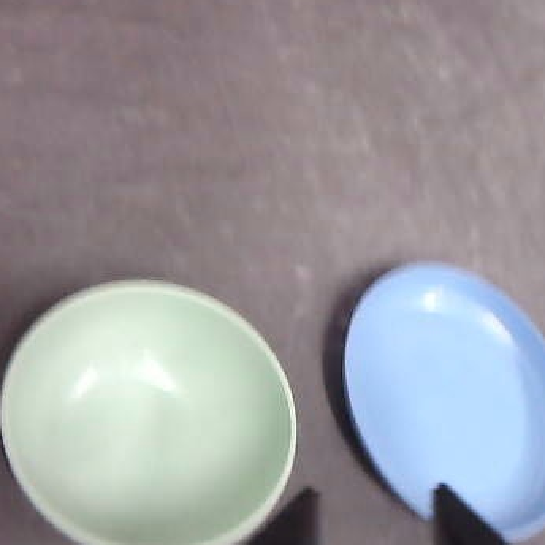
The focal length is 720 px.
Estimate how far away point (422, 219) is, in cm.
57.8
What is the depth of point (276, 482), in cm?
35.8
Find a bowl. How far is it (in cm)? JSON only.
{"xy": [148, 420], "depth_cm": 38.0}
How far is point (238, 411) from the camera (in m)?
0.39
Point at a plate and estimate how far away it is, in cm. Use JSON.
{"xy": [458, 398], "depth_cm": 51.3}
